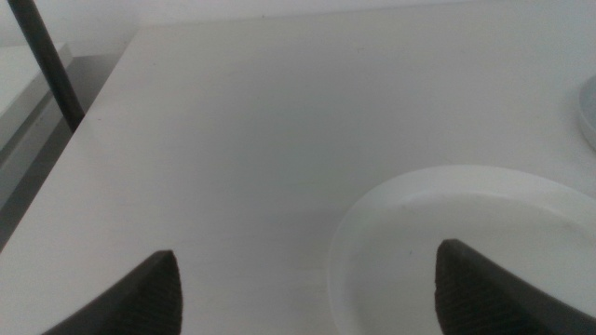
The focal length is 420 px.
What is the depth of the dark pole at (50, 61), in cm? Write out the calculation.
Actual size ~ 1.9 cm
Edge pixels: (39, 66), (59, 57)
Apparent size = sqrt((59 - 39)**2 + (66 - 57)**2) = 22 px
Depth = focal length * actual size / apparent size = 420 * 1.9 / 22 = 36.3 cm
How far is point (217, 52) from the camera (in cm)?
51.7
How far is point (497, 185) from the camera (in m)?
0.296
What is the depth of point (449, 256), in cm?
10.7
